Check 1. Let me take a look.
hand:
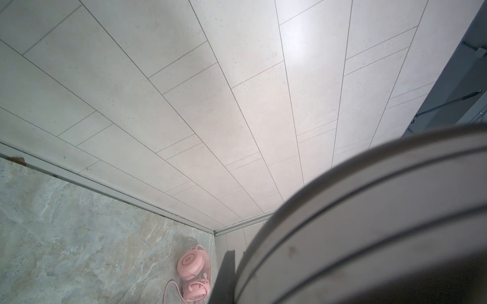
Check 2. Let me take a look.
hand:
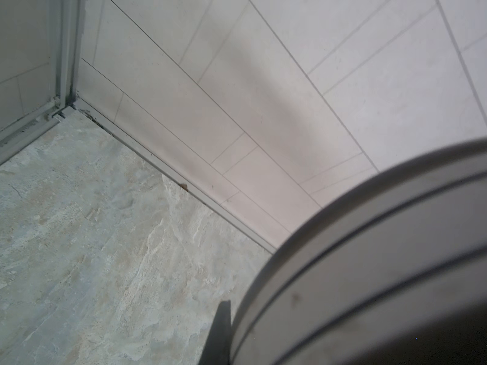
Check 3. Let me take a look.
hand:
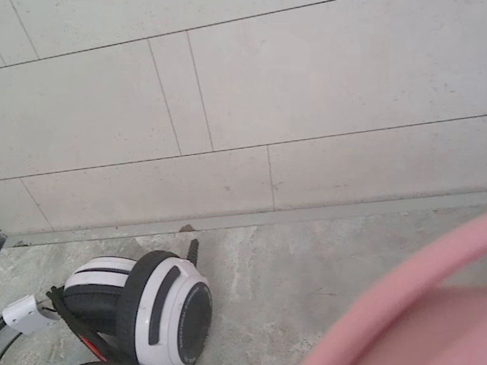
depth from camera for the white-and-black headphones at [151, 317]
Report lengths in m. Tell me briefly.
0.300 m, roughly.

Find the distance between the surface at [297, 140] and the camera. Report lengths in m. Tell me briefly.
Roughly 0.465 m.

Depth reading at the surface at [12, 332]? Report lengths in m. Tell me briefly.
Estimated at 0.363 m.

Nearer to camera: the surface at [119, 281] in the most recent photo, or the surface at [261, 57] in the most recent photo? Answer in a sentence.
It's the surface at [119, 281] in the most recent photo.

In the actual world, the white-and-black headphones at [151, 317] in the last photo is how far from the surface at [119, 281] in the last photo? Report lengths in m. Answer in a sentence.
It comes to 0.044 m.

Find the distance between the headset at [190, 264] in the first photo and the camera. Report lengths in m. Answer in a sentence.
I'd estimate 0.630 m.

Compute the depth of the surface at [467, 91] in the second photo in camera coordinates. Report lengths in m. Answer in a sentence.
Its depth is about 0.275 m.

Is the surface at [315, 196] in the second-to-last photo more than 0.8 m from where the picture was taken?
no

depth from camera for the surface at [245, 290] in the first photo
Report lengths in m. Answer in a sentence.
It's 0.064 m away.

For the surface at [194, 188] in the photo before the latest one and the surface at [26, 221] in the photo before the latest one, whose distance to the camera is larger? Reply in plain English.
Probably the surface at [194, 188] in the photo before the latest one.

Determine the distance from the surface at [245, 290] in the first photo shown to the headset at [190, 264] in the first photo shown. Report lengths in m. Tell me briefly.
Roughly 0.667 m.

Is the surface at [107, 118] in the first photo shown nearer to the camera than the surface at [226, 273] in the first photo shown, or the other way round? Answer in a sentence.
Pretty sure it's the surface at [226, 273] in the first photo shown.

